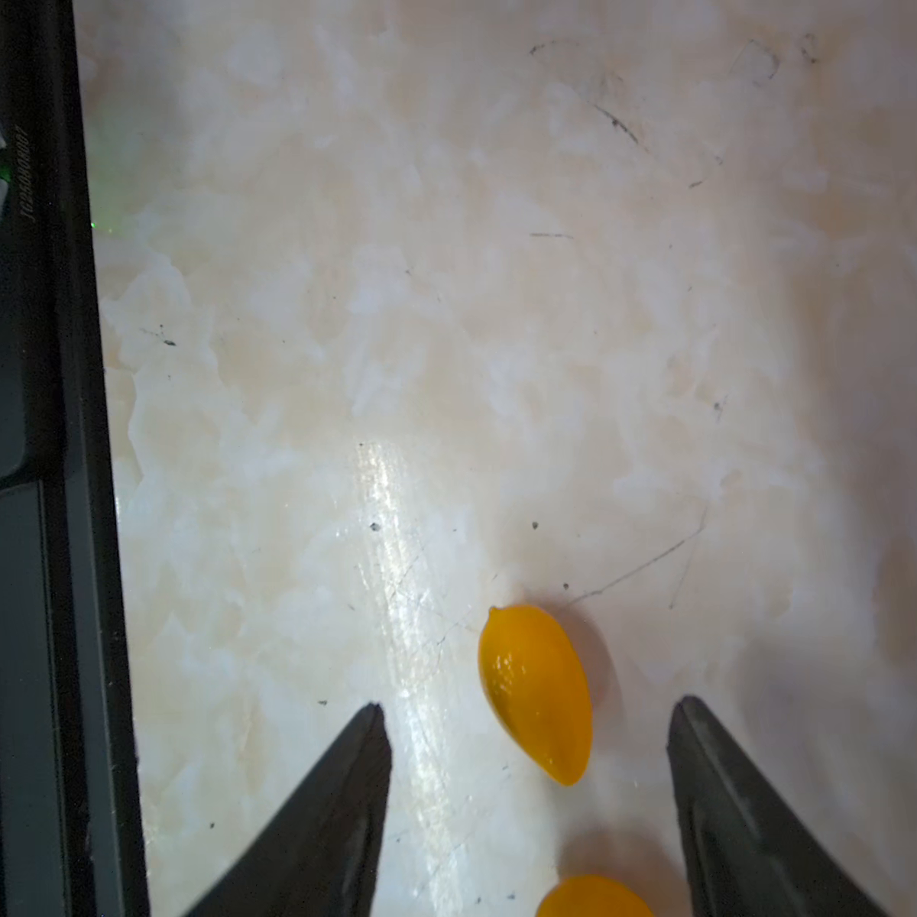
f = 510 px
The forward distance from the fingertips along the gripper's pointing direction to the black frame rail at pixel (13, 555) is 6.9 centimeters.
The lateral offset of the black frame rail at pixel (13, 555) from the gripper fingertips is 16.9 centimeters left.
